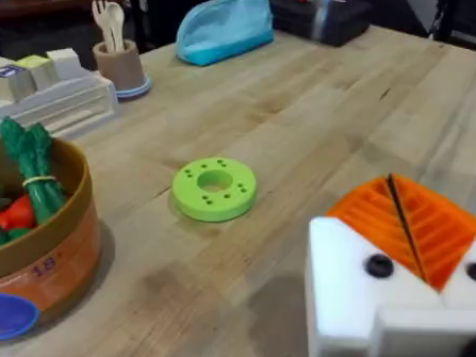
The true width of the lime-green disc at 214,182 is 3.4 in.
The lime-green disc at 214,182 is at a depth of 17.0 in.
